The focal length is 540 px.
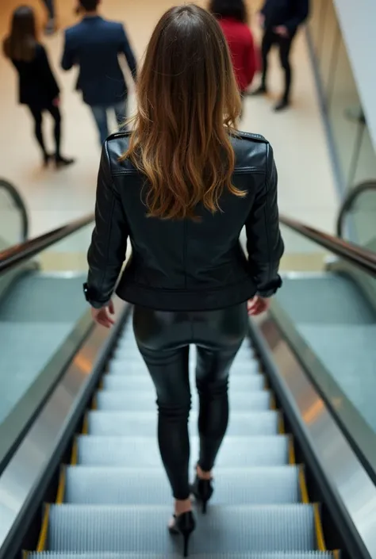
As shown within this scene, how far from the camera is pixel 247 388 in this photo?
10.0ft

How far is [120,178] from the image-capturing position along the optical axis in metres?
1.22

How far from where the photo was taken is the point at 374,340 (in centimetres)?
223

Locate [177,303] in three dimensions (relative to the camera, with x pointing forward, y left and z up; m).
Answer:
(1.40, 0.03, -0.06)

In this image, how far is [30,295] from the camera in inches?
116

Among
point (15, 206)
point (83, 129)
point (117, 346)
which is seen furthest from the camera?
point (83, 129)

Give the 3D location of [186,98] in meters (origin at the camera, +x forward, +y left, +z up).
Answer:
(1.13, 0.00, 0.38)

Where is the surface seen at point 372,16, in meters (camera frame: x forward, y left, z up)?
(2.98, -1.02, 1.45)

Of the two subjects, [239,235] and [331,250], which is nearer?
[239,235]

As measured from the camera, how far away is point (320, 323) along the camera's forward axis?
304cm

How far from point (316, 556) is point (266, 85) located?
21.4ft

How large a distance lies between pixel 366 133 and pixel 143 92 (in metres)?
4.05

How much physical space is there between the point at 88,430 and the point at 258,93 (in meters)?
5.78

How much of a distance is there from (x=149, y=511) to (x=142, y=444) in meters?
0.48

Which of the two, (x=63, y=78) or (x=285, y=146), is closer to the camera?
(x=285, y=146)

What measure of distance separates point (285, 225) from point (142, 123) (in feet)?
7.48

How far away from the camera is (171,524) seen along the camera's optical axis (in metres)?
1.79

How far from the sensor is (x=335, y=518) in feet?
5.57

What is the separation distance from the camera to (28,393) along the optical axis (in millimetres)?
2225

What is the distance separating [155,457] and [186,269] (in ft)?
4.05

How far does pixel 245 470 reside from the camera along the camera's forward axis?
82.8 inches

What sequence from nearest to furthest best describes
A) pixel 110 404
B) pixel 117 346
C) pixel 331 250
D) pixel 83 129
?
pixel 331 250
pixel 110 404
pixel 117 346
pixel 83 129

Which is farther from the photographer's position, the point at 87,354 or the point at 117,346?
the point at 117,346
